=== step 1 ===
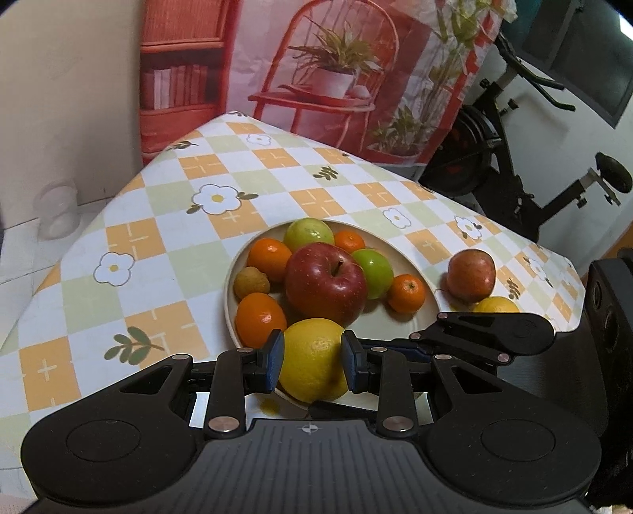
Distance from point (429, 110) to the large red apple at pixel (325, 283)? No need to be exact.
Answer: Around 116 centimetres.
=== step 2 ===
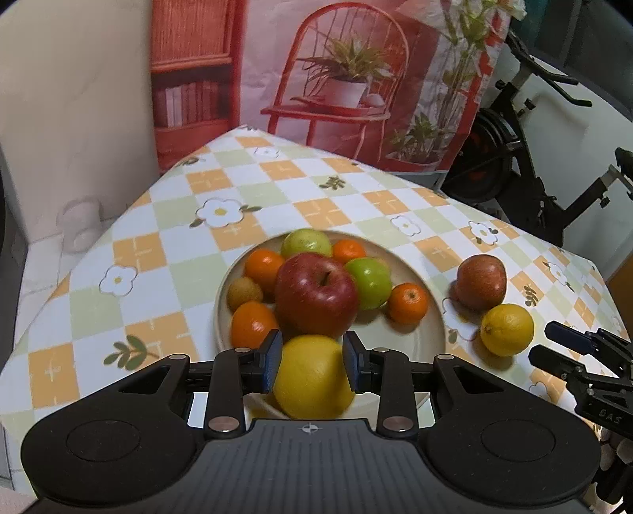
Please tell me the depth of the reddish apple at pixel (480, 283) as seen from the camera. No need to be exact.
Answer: Around 26 centimetres.
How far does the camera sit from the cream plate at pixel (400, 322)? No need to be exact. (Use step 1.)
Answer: Around 27 centimetres.
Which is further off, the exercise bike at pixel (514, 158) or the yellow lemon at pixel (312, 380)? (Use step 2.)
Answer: The exercise bike.
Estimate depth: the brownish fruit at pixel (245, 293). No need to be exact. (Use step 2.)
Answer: Around 22 centimetres.
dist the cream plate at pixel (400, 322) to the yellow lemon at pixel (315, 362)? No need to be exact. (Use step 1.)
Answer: Around 15 centimetres.
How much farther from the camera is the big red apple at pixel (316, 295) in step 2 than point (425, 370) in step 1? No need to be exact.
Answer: 10 centimetres.
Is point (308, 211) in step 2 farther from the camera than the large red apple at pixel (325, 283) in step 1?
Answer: Yes.
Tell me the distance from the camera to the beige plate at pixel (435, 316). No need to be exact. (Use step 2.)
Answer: Around 25 centimetres.
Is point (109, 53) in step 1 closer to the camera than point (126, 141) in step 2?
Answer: Yes.
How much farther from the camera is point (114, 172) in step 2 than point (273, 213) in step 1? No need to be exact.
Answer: 54 centimetres.
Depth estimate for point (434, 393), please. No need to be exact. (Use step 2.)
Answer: Around 9 centimetres.
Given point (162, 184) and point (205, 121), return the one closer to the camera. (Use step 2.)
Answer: Point (162, 184).
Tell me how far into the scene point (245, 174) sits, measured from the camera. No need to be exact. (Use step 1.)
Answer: Around 36 centimetres.
